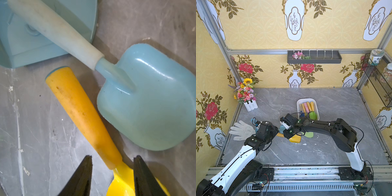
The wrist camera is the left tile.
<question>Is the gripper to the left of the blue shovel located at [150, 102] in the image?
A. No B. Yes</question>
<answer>B</answer>
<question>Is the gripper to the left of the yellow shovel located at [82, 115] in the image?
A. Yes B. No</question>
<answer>B</answer>
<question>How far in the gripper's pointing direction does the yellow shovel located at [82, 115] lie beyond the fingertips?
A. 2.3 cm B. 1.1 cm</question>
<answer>A</answer>
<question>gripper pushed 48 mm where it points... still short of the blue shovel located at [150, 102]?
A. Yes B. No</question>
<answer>B</answer>
